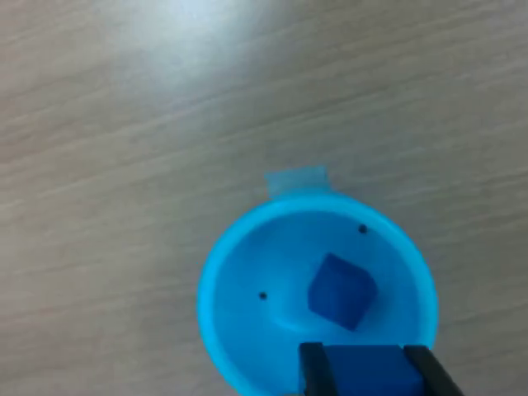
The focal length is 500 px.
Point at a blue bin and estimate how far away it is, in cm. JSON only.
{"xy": [256, 317], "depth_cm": 27.2}
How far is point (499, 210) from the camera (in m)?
0.27
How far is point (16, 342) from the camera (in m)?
0.31
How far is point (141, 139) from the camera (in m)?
0.28
